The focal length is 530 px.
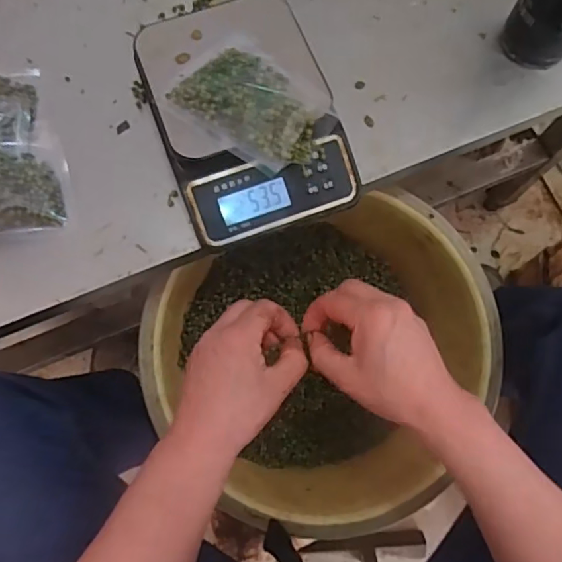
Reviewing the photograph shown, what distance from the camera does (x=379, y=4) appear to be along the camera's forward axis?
555 millimetres

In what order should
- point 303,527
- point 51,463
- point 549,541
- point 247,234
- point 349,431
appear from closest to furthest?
point 549,541 → point 51,463 → point 247,234 → point 303,527 → point 349,431

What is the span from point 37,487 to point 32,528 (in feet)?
0.09

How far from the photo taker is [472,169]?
29.27 inches

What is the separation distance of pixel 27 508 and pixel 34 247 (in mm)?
213

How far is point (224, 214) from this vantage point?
0.46 m

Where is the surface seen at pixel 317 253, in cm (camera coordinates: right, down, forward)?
(4.4, -3.4, 64.3)

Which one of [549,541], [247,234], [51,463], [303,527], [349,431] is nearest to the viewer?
[549,541]

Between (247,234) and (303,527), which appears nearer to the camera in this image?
(247,234)

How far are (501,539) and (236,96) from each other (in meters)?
0.37

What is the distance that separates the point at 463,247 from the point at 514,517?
1.011 feet

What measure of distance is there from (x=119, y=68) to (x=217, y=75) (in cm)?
15.1

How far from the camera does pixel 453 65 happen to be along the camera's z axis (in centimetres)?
53.3

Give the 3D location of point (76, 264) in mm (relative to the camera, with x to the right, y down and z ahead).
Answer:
(-179, -14, 462)

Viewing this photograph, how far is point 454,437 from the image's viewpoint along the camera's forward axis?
34.1 centimetres

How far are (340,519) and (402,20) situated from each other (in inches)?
20.15

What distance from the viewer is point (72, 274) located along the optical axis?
461mm

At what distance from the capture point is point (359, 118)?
1.682ft

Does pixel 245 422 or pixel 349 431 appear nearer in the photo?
pixel 245 422

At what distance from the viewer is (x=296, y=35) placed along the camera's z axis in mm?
483

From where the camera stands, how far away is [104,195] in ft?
1.57

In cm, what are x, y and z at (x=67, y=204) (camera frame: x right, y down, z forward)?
(-19.2, -6.9, 47.6)

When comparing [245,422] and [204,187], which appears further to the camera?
[204,187]
